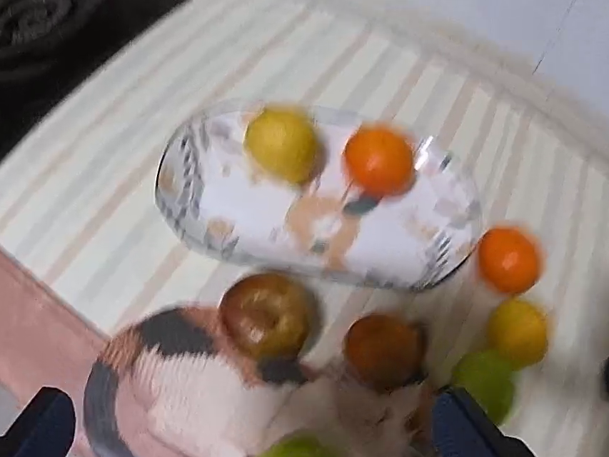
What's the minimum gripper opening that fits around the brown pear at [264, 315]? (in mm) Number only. 65
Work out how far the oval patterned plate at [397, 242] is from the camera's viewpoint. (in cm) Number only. 35.9
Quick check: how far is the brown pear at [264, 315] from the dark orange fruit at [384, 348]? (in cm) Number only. 8.4
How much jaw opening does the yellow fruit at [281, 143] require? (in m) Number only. 0.064
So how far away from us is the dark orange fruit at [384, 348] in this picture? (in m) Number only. 0.280
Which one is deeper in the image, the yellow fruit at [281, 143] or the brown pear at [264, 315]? yellow fruit
